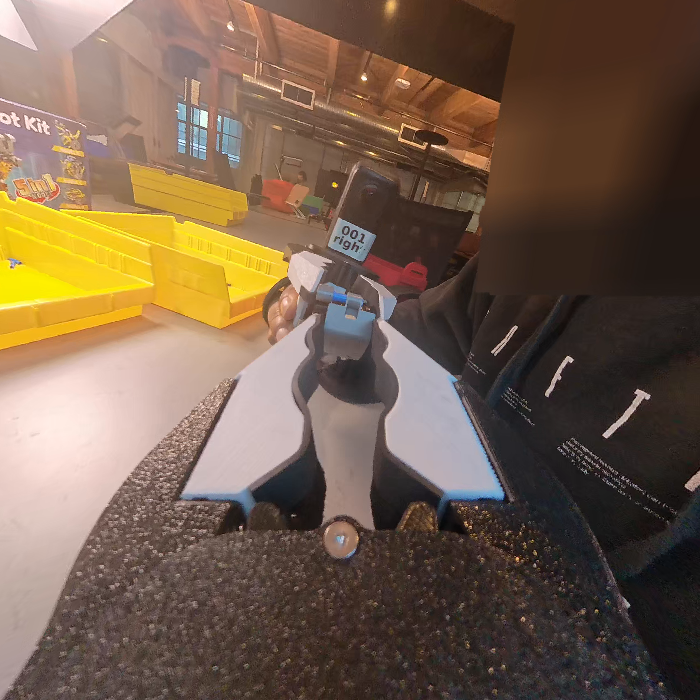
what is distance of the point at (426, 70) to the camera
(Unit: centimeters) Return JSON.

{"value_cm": 335.4}

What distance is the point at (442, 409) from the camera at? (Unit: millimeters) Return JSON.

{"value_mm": 84}

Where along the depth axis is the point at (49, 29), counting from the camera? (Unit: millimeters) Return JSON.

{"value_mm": 471}

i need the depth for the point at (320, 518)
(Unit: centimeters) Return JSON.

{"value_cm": 23.1}

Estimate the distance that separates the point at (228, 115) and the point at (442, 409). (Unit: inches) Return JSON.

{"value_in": 254.9}

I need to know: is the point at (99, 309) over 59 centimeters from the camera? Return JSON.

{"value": false}

